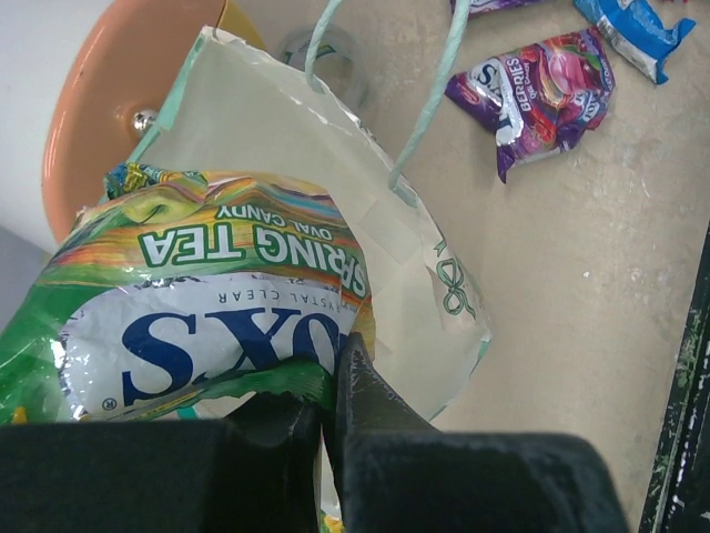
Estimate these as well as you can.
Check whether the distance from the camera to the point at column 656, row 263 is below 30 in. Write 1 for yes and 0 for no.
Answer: 1
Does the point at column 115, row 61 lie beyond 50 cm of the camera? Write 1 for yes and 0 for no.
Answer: 0
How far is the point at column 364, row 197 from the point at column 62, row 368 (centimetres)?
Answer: roughly 14.7 cm
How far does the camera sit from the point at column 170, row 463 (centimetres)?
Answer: It's 3.2 cm away.
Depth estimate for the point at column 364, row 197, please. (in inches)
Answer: It's 8.2 in away.
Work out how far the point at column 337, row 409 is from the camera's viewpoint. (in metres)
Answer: It's about 0.085 m away.
